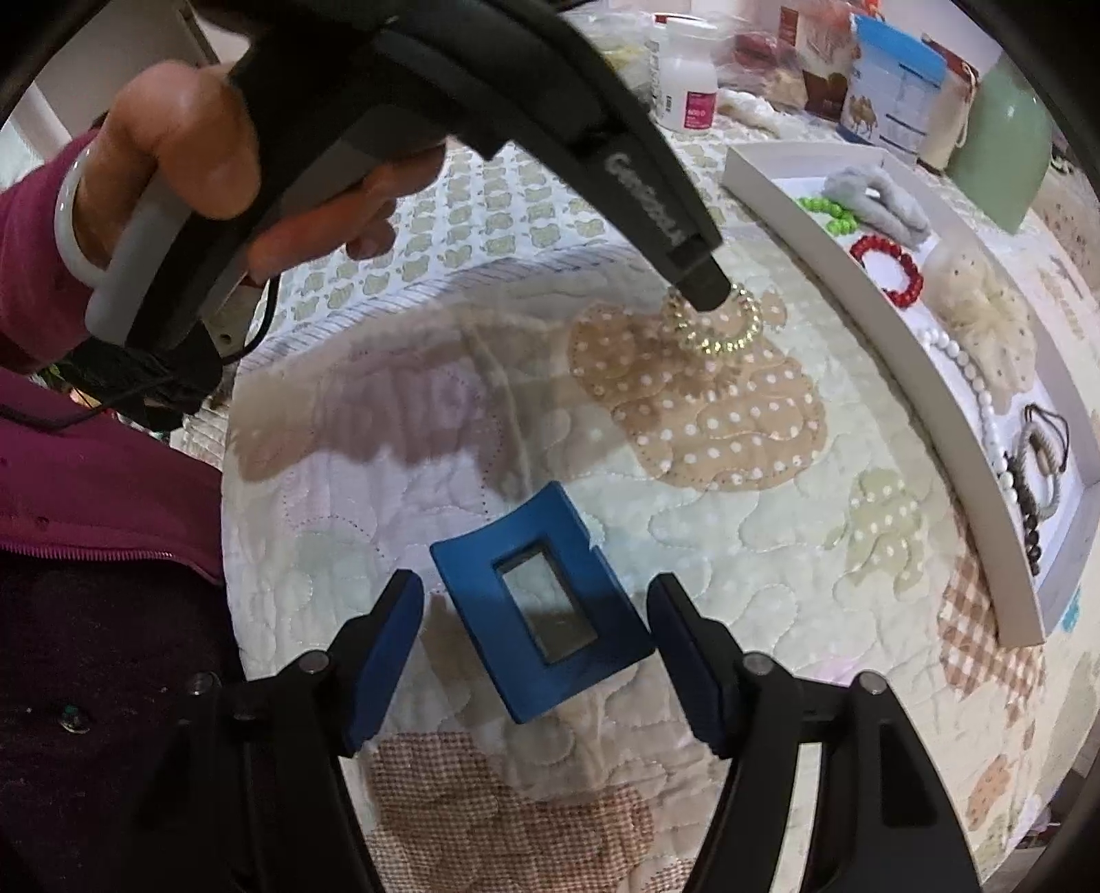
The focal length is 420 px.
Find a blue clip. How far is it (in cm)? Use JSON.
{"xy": [471, 562], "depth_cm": 13.3}
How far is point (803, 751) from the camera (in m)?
0.108
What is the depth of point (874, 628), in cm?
11.9
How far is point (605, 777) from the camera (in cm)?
12.0
